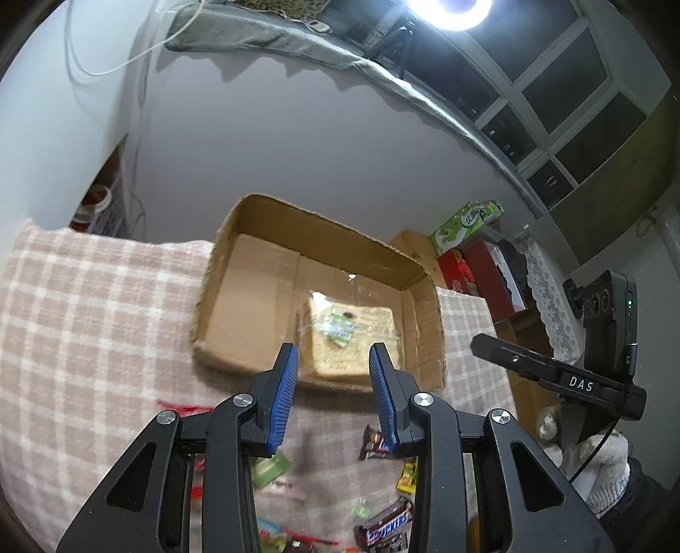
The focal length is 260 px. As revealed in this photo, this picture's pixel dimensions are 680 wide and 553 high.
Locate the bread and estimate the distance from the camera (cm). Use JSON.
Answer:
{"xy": [352, 335], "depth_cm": 25.5}

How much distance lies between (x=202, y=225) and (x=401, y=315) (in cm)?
70.3

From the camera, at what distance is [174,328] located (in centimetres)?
20.4

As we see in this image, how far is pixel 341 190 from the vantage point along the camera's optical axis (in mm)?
742

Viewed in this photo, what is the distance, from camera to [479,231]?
84.0cm

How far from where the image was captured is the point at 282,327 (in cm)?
25.7

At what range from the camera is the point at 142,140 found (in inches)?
17.43

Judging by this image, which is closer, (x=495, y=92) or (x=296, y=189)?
(x=296, y=189)

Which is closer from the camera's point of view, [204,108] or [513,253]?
[204,108]

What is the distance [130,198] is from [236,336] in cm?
70.0

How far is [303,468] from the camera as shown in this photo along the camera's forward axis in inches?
7.84

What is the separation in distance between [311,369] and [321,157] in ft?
1.87

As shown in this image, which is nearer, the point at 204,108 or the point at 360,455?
the point at 360,455

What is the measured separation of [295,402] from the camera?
23.1 cm

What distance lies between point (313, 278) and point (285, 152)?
0.44m

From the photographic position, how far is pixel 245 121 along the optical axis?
1.619 ft

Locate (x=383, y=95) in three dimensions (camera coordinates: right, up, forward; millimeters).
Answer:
(112, 432, 483)

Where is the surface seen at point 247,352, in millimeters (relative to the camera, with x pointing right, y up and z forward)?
(-81, -64, 227)
